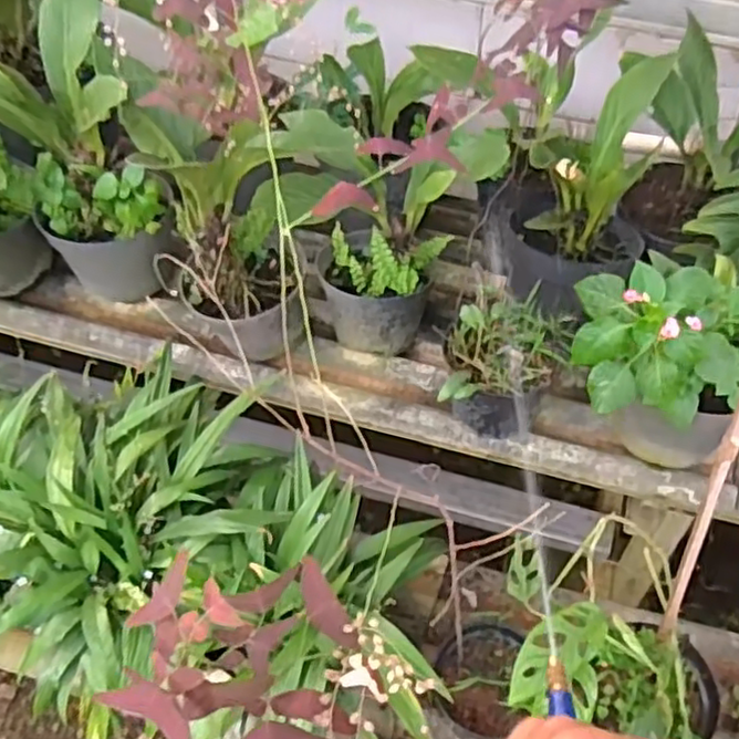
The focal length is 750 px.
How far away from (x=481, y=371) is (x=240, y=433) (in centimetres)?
31.8

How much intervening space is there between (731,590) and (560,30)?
1387 mm

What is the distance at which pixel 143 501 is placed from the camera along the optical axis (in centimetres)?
89.9

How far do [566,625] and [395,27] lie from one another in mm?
1364

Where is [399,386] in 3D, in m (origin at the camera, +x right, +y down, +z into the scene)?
(0.047, 0.026, 1.057)

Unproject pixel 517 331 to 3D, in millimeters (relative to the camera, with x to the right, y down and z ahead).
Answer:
(190, -47, 935)

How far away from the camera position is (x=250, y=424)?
98.9 centimetres

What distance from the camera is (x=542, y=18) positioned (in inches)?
26.62

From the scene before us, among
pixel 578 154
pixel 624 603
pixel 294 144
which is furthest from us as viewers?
pixel 624 603

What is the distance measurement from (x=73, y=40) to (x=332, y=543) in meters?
0.673

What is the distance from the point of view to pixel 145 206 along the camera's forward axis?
3.379ft

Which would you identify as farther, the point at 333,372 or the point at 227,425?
the point at 333,372

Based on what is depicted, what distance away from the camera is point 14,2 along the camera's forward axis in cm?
123.0

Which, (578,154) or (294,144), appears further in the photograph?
(578,154)

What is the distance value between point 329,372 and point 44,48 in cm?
51.7

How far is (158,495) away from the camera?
0.889m

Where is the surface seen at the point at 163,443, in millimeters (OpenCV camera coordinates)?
(-247, 93, 943)

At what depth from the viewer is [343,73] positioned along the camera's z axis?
3.613ft

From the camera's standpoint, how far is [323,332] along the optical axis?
1.094 meters

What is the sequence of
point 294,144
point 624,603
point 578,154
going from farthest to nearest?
point 624,603, point 578,154, point 294,144

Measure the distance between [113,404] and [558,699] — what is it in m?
0.788

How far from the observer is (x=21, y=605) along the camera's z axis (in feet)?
2.901
